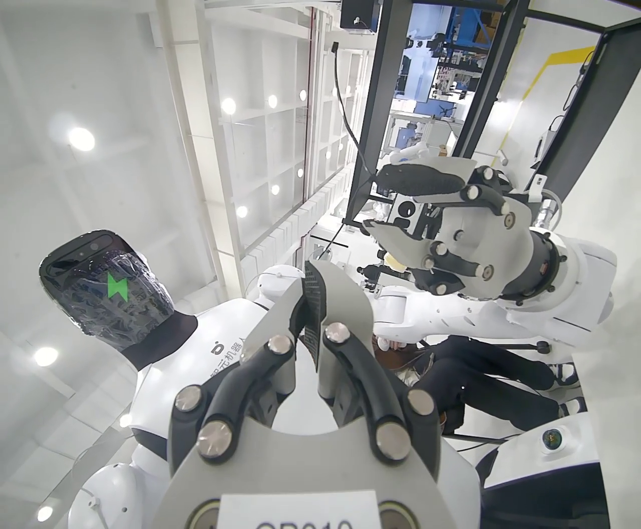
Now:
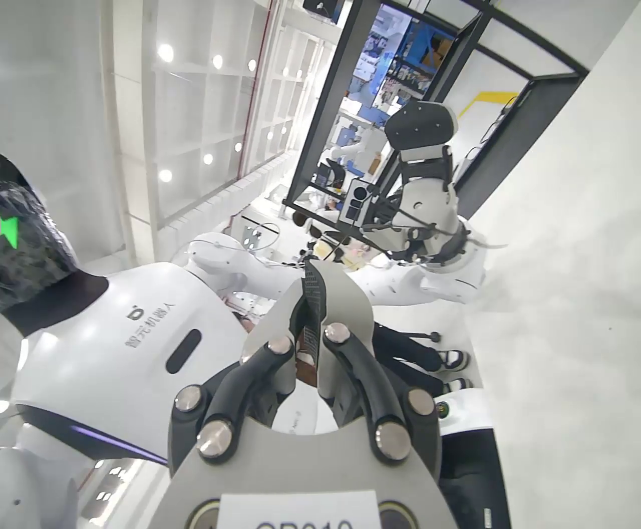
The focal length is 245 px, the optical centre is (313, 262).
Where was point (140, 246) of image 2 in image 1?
[228, 276]
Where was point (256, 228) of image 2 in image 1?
[325, 244]
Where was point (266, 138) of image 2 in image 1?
[324, 158]
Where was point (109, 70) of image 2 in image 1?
[187, 132]
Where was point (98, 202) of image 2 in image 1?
[194, 242]
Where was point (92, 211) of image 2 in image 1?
[190, 250]
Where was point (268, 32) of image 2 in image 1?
[313, 60]
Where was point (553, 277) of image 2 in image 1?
out of view
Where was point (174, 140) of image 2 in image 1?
[245, 179]
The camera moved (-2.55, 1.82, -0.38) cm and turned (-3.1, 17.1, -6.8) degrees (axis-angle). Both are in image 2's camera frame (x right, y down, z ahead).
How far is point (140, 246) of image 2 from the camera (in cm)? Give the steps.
Same point in image 1: (228, 276)
Lens distortion: small
Without the rotation = (228, 276) rotated by (3.1, -17.1, 6.8) degrees = (133, 247)
Shift in x = 133 - 140 = -7 px, too small to triangulate
Estimated depth ≈ 328.9 cm
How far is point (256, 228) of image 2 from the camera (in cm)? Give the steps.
Same point in image 1: (325, 244)
Lens distortion: small
Without the rotation = (325, 244) rotated by (3.1, -17.1, 6.8) degrees = (254, 227)
Shift in x = 254 - 256 = -2 px, too small to triangulate
Estimated depth ≈ 518.6 cm
